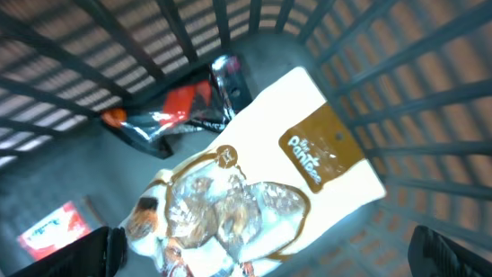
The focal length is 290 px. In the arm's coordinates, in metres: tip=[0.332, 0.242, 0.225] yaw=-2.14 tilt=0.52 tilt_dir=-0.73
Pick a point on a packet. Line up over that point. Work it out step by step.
Packet: pixel (250, 200)
Going straight down, the gripper lands at: (245, 184)
Error right in the picture ≈ 0.006 m
Error up in the picture ≈ -0.014 m
Picture right, in the arm's axes = (cos(yaw), sin(yaw)) = (cos(-2.14), sin(-2.14)) = (-0.539, -0.842)
Picture up, in the arm's axes = (-sin(yaw), cos(yaw)) = (0.842, -0.539)
Move = error right × picture right + error up × picture up = 0.006 × (-0.539, -0.842) + (-0.014) × (0.842, -0.539) = (-0.015, 0.002) m
Target = tip + move = (0.332, 0.242) + (-0.015, 0.002) = (0.317, 0.244) m
Distance to move = √((-0.015)² + 0.002²) = 0.015 m
Lined up before the move (within 0.02 m)? 0.015 < 0.02, so yes
